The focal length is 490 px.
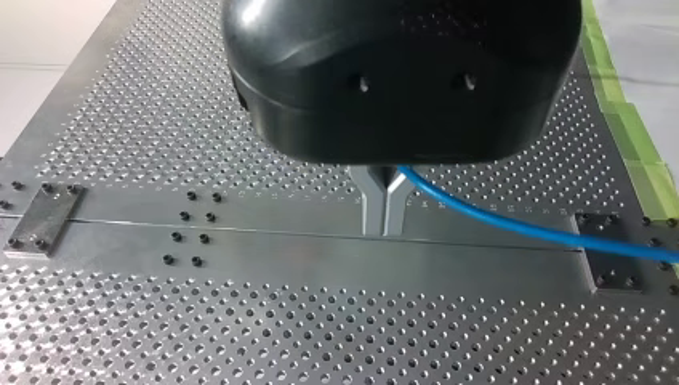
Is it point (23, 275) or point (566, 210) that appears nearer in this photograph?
point (23, 275)

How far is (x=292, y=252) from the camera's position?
53.1cm

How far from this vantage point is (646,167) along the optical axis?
2.024 feet

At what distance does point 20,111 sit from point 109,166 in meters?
0.210

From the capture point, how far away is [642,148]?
64.0 cm

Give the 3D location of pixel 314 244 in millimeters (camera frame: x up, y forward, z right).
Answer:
(-41, 538, -34)

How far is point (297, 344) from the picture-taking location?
0.466 metres

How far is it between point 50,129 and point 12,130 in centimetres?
6.2

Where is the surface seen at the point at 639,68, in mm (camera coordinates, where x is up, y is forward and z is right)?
(217, 759, 458)

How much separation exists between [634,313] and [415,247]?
225 millimetres

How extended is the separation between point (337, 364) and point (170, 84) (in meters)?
0.496

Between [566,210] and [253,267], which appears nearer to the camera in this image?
[253,267]

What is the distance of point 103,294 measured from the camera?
0.498 m

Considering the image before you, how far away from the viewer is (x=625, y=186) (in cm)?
59.4

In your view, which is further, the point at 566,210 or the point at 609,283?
the point at 566,210

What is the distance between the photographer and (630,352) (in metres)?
0.460

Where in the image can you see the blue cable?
(514, 225)

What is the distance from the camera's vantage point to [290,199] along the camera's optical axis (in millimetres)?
580
